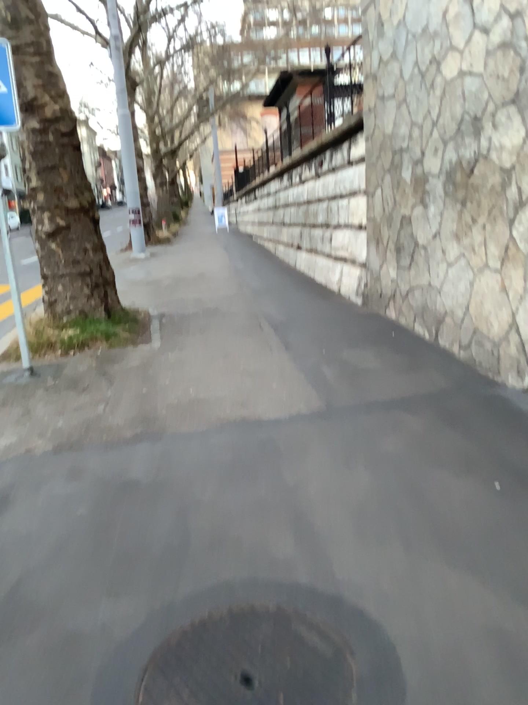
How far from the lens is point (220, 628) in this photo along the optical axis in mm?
2090

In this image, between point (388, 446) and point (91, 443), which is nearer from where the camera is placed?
point (388, 446)

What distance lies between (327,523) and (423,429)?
1.23 metres

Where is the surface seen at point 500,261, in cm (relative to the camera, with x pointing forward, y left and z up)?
(424, -174, 61)

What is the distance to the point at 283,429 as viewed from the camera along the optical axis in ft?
12.7

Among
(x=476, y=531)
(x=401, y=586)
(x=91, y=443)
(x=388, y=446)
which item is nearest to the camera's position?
(x=401, y=586)

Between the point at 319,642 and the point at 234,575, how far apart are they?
0.51 m

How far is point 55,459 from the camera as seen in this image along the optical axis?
3.71 meters

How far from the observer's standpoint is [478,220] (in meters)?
4.29

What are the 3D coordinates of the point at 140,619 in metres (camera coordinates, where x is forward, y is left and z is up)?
(2.16, 0.46, -1.03)

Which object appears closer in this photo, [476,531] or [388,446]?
[476,531]

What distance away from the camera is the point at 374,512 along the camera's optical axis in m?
2.75

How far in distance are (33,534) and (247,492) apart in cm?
108

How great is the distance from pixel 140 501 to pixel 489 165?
130 inches

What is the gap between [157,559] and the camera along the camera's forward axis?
254 cm

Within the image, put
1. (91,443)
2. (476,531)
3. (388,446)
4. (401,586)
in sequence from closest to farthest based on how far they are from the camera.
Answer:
1. (401,586)
2. (476,531)
3. (388,446)
4. (91,443)

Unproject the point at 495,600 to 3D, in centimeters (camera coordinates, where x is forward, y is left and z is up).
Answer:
(211, -85, -93)

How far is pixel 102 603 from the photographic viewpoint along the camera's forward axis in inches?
89.5

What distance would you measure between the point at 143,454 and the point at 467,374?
259cm

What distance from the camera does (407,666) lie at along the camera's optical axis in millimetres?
1843

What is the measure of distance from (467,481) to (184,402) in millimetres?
2341

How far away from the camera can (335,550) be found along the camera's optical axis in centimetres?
248
